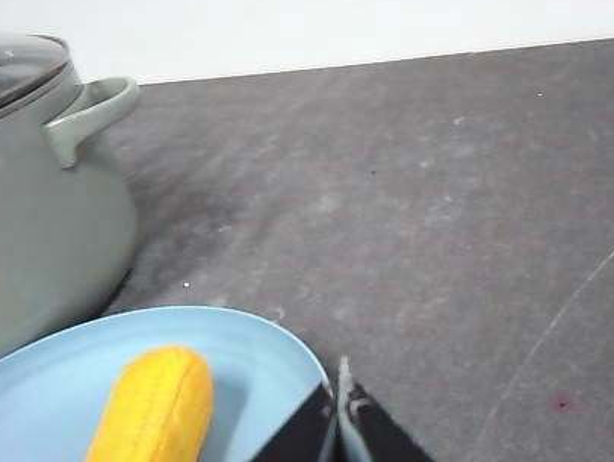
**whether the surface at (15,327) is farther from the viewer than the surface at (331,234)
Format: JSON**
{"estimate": false}

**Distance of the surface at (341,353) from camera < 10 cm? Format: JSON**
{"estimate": false}

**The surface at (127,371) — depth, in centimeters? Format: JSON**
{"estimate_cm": 29.7}

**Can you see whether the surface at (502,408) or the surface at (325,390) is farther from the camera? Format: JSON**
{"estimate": "surface at (502,408)"}

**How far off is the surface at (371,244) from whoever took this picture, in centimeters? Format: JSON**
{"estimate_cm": 43.1}

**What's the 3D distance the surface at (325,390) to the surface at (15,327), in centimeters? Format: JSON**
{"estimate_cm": 27.5}

